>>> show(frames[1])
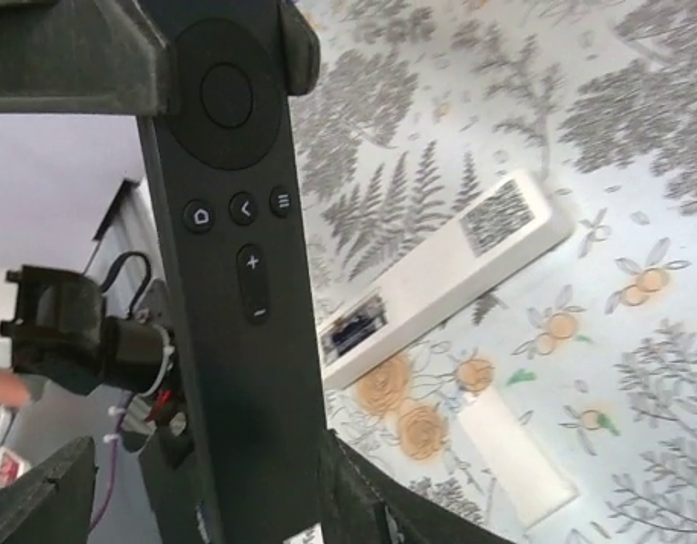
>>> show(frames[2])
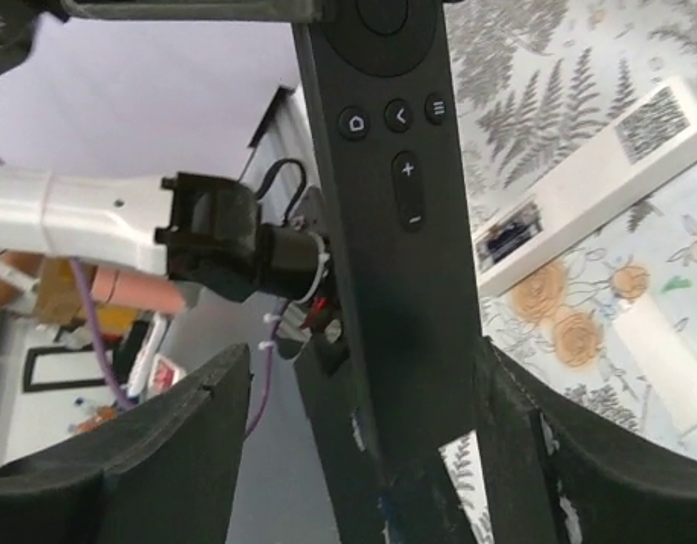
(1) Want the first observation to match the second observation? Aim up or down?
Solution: Down
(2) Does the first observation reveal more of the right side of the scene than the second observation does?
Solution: Yes
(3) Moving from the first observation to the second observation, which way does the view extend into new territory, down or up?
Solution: Down
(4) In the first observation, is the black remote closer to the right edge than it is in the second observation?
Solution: No
